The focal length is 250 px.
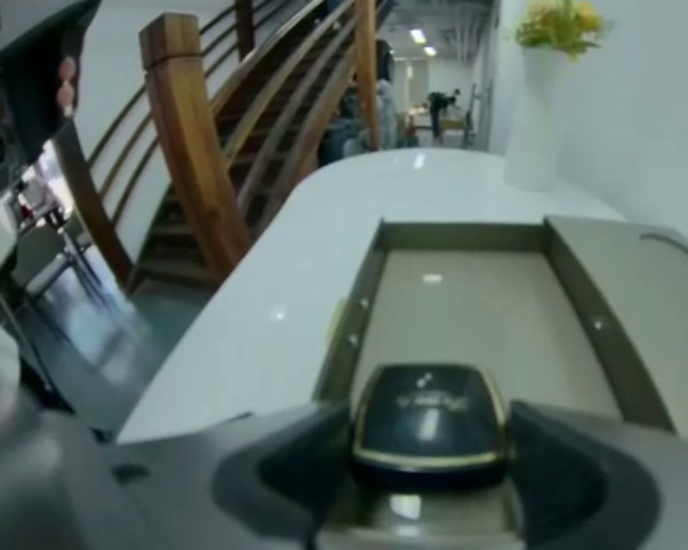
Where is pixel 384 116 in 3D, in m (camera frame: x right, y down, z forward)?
(0.407, -2.020, 2.928)

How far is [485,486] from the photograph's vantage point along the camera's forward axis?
0.218ft

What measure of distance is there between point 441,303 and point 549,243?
0.127 meters

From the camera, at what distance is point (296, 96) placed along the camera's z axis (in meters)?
1.421

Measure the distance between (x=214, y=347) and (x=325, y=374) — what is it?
14.1 centimetres

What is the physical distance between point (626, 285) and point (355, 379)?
19.9cm

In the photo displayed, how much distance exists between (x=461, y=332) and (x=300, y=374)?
119 millimetres

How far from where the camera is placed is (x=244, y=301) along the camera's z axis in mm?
253

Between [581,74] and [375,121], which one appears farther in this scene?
[375,121]

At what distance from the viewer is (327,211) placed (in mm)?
387

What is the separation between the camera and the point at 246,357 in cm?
19.9

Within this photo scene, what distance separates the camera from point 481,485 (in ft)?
0.218

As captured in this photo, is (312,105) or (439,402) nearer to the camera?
(439,402)

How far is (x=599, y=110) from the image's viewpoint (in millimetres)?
317

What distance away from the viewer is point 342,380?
14.8 centimetres

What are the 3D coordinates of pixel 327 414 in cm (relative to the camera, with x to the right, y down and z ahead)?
(-0.8, 4.7, 8.1)

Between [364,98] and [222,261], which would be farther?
[364,98]

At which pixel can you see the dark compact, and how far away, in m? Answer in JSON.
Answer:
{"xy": [426, 423], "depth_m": 0.084}
